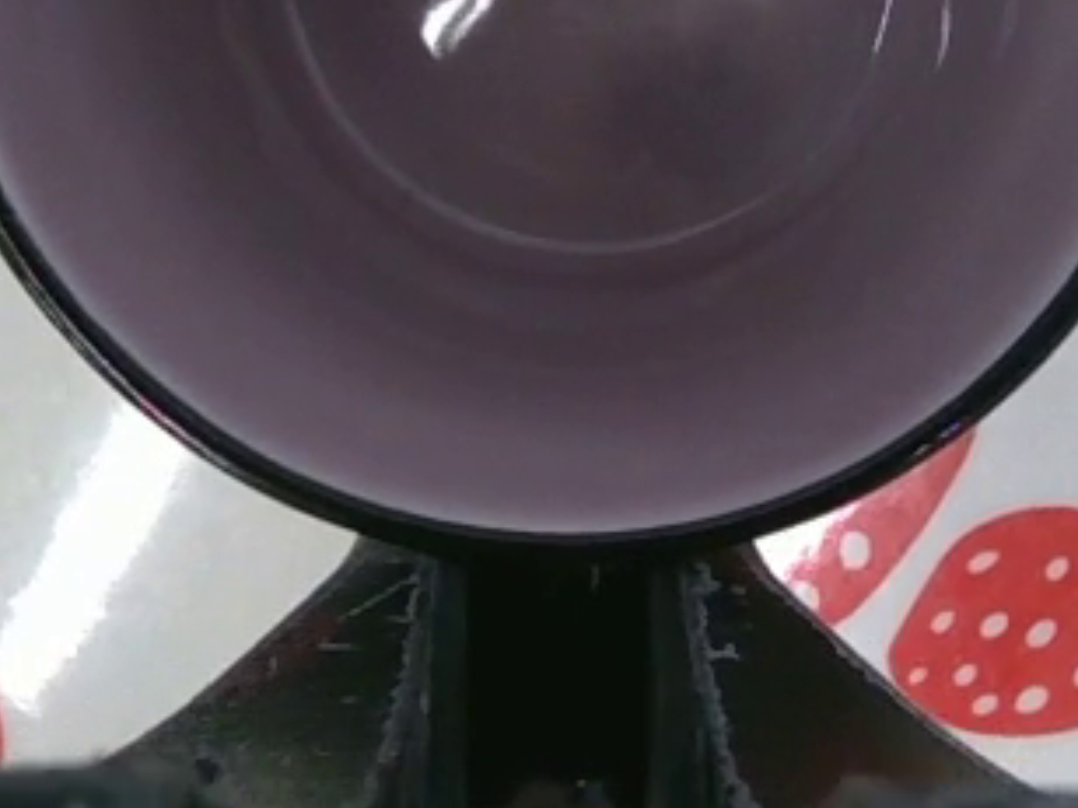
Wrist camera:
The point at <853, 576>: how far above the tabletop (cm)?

It's 0.0 centimetres up.

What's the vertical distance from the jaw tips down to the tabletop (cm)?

The tips are 4.8 centimetres up.

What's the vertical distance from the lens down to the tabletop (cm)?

It's 19.1 centimetres up.

